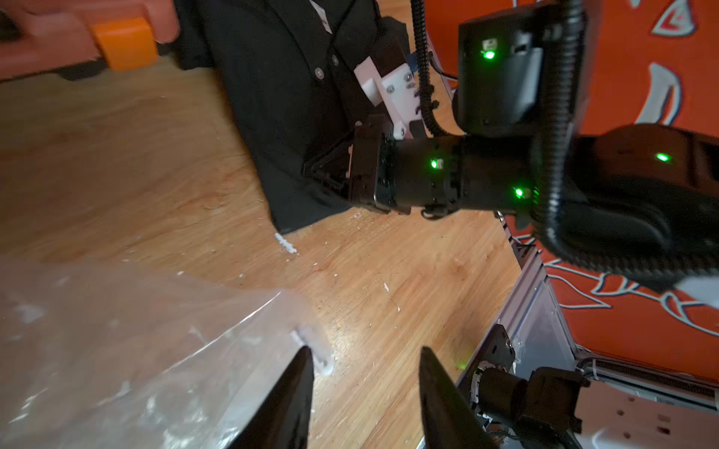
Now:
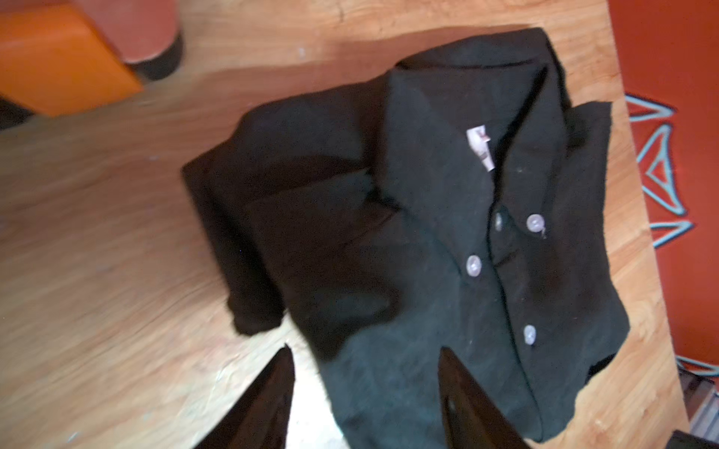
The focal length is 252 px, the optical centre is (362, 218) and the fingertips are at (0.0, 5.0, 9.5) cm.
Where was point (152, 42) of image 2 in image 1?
[168, 34]
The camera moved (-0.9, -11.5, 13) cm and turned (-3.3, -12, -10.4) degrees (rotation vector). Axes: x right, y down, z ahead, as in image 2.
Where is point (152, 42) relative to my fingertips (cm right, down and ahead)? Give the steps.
In image 1: (168, 34)
Lens distortion: small
With the camera's turn undone = (168, 34) rotated by (3.3, 12, 10.4) degrees = (268, 8)
Parallax in x = 268 - 152 = 116 px
Pixels from centre = 268 - 362 = -94 px
Depth = (focal length * move right - pixels from centre * move ahead) / parallax = (252 * (-0.9) - (-94) * 13) / 116 = (-226.8 - (-1222)) / 116 = 995.2 / 116 = 8.6 cm
Right of the camera ≈ -7.2 cm
Down from the camera ≈ -5.6 cm
From the fingertips = (right, down, depth) - fingertips = (-7.2, -5.6, 8.6) - (0.0, 5.0, 9.5) = (-7.2, -10.6, -0.9) cm
Would the fingertips close on that exact spot? no
